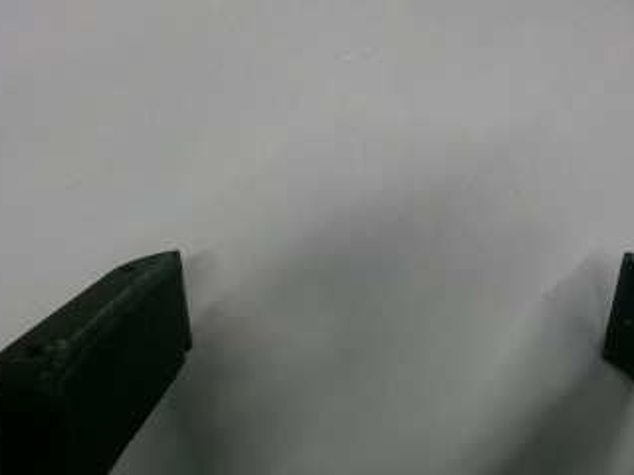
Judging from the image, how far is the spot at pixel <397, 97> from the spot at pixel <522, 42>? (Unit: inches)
1.9 inches
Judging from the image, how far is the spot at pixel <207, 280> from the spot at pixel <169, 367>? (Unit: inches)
1.3 inches
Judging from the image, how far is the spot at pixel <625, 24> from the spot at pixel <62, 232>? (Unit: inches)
7.4 inches
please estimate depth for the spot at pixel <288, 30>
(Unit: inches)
5.8 inches
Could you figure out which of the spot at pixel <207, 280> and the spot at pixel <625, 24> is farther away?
the spot at pixel <625, 24>
